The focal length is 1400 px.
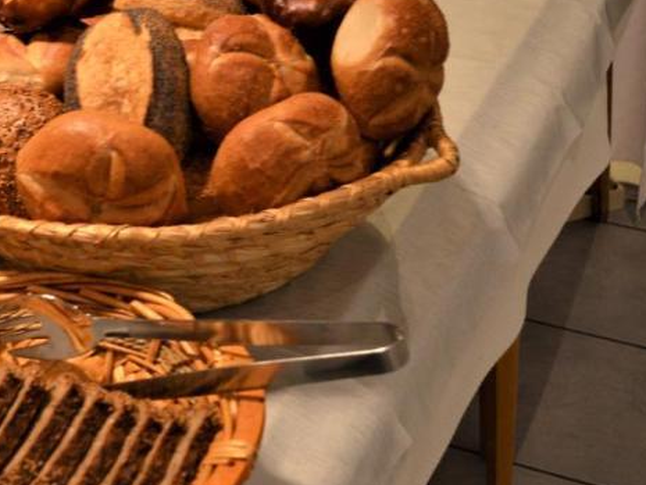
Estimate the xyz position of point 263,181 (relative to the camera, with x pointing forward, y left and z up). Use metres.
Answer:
(0.89, 0.04, 0.04)

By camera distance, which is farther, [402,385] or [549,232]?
[549,232]

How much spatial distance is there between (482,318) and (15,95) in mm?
422

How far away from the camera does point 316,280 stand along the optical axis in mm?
997

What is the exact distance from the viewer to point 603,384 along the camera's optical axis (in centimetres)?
200

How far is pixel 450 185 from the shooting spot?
44.3 inches

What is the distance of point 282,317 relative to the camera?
95cm

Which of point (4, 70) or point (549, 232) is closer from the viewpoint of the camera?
point (4, 70)

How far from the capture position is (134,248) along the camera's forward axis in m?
0.84

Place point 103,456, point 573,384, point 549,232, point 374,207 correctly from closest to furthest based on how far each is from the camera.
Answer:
point 103,456, point 374,207, point 549,232, point 573,384

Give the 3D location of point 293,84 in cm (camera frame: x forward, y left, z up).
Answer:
(97, 2, 11)

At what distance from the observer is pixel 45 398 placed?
0.74 meters

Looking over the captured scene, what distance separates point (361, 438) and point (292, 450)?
5cm

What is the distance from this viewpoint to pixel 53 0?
106 centimetres

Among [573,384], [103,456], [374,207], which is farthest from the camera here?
[573,384]

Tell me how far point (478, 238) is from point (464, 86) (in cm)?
20

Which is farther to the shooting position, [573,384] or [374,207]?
[573,384]

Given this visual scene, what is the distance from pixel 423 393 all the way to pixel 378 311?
0.06 metres

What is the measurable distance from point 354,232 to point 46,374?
337 mm

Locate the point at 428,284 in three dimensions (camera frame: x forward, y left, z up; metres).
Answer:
(1.03, -0.07, -0.03)

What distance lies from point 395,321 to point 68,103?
0.88 feet

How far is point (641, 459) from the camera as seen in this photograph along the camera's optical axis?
73.8 inches

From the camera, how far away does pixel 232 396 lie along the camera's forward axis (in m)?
0.75
